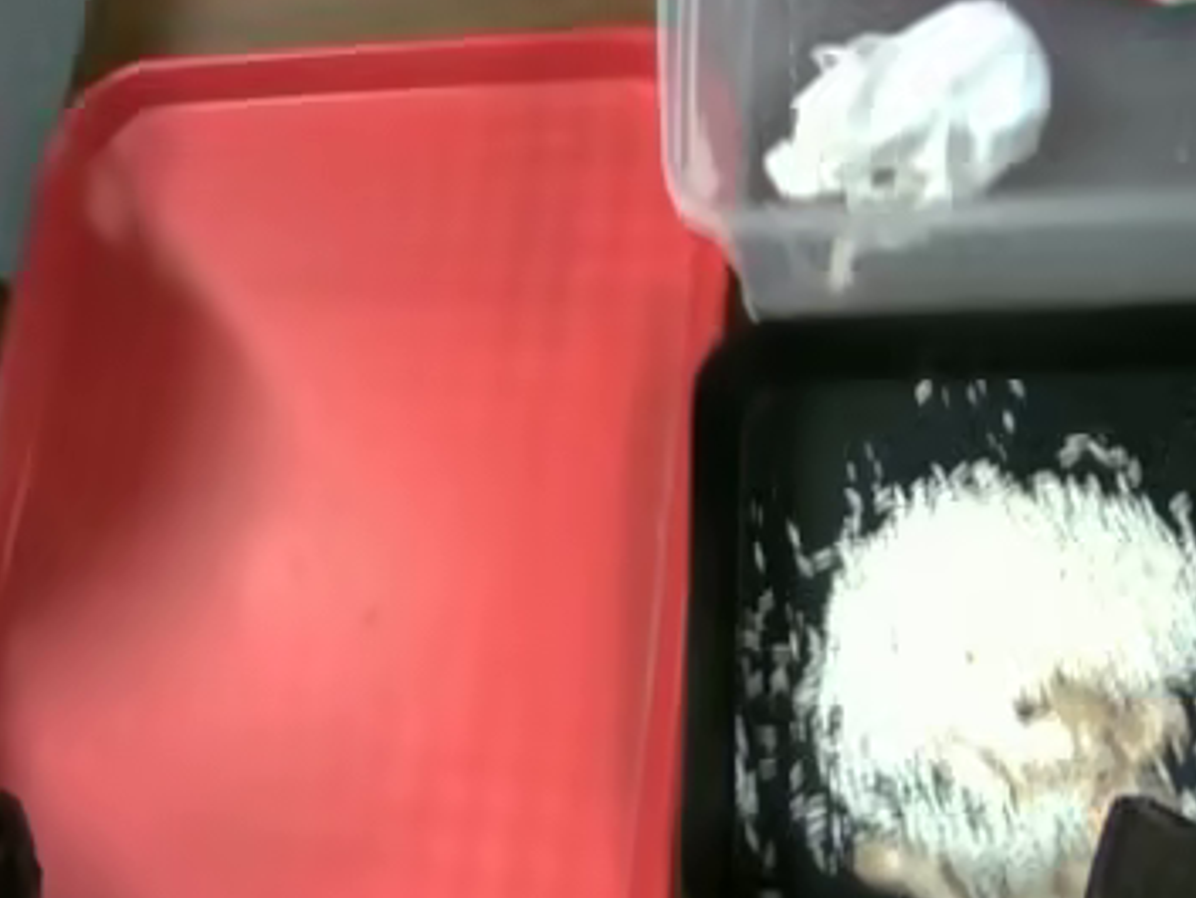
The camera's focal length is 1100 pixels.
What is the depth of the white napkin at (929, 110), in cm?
33.1
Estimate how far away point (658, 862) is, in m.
0.339
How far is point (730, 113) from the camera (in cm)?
33.0
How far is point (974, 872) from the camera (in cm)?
31.6
